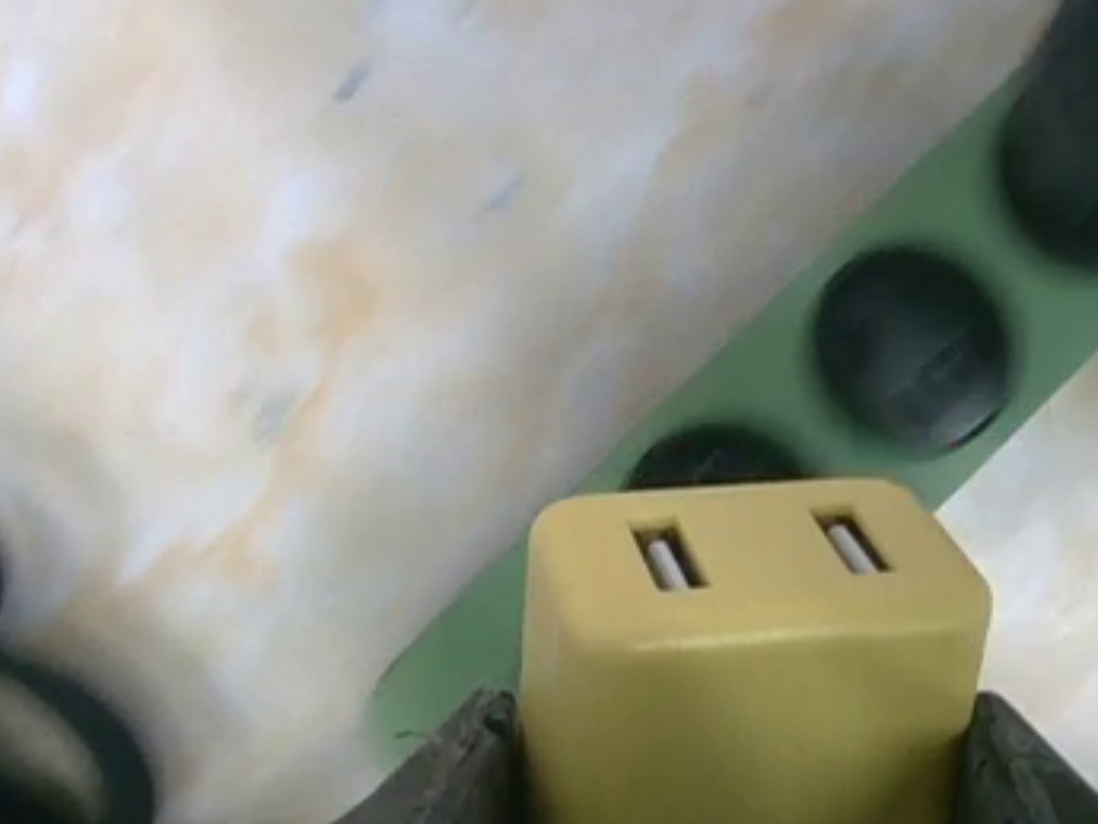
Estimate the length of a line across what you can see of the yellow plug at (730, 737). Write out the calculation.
Actual size ≈ 4.0 cm
Opposite edges: (525, 750), (967, 723)
Size in pixels = √((967 − 525)² + (750 − 723)²) = 443 px
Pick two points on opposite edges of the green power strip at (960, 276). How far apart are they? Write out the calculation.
Actual size ≈ 4.4 cm
Opposite edges: (886, 197), (1059, 383)
Size in pixels = √((1059 − 886)² + (383 − 197)²) = 254 px
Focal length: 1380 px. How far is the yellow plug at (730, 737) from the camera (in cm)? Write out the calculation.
Depth = focal length × actual size / size in pixels = 1380 × 4.0 / 443 = 12.5 cm
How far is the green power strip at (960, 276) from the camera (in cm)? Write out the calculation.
Depth = focal length × actual size / size in pixels = 1380 × 4.4 / 254 = 23.9 cm
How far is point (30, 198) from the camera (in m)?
0.247
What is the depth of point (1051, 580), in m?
0.269
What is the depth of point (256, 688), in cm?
25.0
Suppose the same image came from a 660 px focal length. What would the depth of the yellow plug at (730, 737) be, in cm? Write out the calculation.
Depth = focal length × actual size / size in pixels = 660 × 4.0 / 443 = 6.0 cm
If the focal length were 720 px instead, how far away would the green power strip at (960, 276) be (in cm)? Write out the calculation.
Depth = focal length × actual size / size in pixels = 720 × 4.4 / 254 = 12.5 cm
